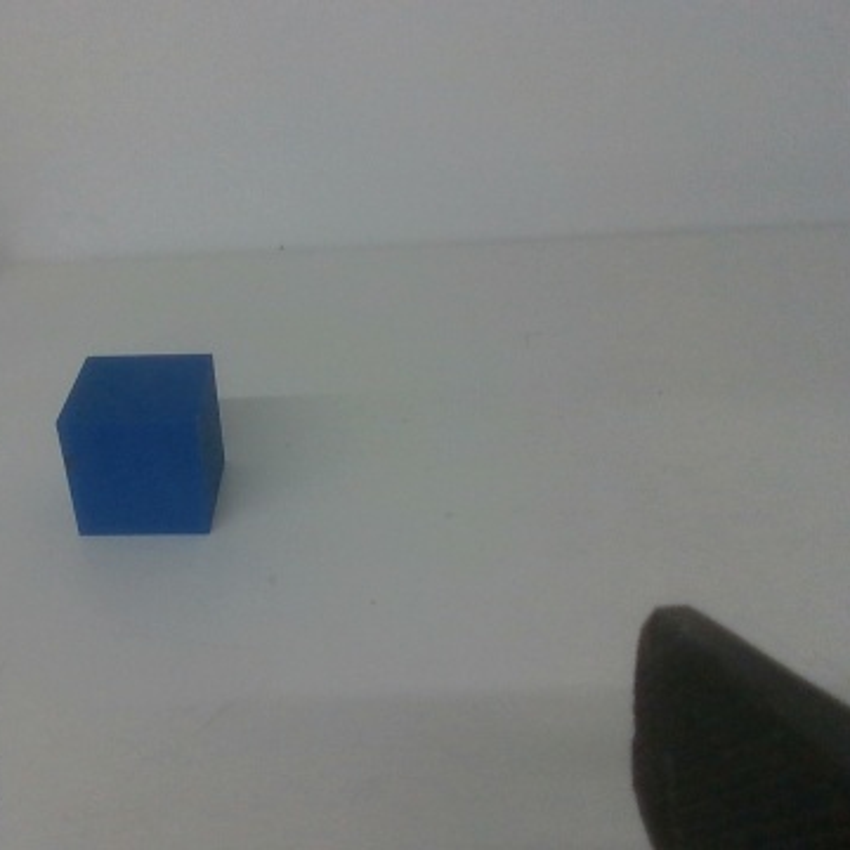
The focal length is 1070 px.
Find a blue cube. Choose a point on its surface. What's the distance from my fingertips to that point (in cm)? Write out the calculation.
Where the fingertips would meet: at (320, 704), depth ≈ 11.9 cm
Blue cube: at (140, 423), depth ≈ 36.2 cm
Forward = object depth − fingertip depth = 36.2 − 11.9 = 24.3 cm
Right of the fingertips ≈ -5.3 cm
Down from the fingertips ≈ -3.2 cm
Total distance = √(forward² + right² + down²) = √(24.3² + (-5.3)² + (-3.2)²) = 25.1 cm
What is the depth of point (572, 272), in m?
0.58
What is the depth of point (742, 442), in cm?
42.4
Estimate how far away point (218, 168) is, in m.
0.61
